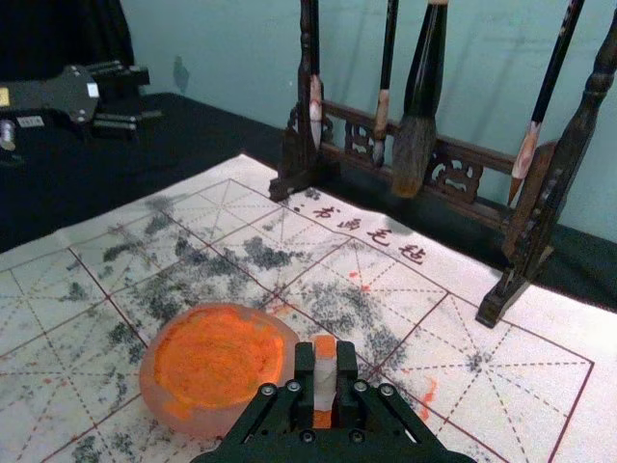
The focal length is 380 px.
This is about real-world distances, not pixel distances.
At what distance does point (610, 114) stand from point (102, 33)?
3.101 ft

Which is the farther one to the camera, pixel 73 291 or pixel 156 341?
pixel 73 291

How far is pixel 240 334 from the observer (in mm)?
247

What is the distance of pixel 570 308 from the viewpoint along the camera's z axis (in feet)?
0.922

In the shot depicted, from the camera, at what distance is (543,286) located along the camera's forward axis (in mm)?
302

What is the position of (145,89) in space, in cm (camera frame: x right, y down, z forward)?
(-39.1, -34.6, 91.6)

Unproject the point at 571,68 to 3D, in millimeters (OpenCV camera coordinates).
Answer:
(225, -138, 319)

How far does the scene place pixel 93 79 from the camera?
0.371 metres

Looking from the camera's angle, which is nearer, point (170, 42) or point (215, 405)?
point (215, 405)

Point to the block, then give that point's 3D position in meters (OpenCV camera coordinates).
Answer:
(324, 380), at (0.008, 0.062, 0.157)

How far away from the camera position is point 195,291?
1.044 ft

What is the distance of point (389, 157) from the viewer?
0.424 m

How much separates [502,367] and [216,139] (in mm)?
498

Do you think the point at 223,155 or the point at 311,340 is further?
the point at 223,155

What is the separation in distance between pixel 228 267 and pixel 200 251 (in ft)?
0.132

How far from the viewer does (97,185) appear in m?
0.481

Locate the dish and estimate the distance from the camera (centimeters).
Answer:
(281, 334), 24.6 centimeters

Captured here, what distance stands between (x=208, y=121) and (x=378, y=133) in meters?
0.425

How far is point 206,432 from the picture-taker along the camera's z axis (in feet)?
0.654
